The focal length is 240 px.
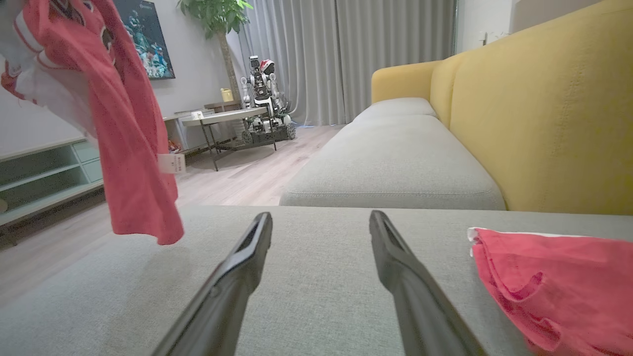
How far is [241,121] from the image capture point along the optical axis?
3.051 meters

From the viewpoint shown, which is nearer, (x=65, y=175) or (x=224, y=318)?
(x=224, y=318)

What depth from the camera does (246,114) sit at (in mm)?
2063

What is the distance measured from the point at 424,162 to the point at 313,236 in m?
0.399

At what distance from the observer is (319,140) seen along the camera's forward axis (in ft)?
8.465

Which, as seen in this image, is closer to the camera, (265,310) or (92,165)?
(265,310)

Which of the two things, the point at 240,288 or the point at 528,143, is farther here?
the point at 528,143

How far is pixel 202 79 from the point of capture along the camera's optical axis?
2801mm

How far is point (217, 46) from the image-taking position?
9.769ft

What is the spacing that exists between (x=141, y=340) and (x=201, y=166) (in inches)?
90.30

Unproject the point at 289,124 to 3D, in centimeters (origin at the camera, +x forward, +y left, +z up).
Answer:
(289.3, 31.3, 61.8)

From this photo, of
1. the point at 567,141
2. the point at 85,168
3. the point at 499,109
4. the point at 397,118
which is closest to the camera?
the point at 567,141

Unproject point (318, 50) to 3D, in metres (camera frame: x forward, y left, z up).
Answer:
(3.164, -0.024, 1.643)

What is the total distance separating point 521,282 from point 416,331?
0.187m

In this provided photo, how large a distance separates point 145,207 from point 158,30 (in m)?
2.711

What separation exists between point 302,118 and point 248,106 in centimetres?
95.2

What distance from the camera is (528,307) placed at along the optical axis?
6.57 inches

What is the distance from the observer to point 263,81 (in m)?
2.617

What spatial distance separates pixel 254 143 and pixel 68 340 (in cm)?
249.2

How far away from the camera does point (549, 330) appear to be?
0.157 m

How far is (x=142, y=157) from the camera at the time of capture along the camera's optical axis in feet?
0.901

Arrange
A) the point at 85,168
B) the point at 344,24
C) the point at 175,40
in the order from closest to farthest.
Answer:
the point at 85,168 < the point at 175,40 < the point at 344,24

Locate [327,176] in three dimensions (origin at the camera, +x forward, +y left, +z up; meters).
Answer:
(0.657, -0.029, 0.003)
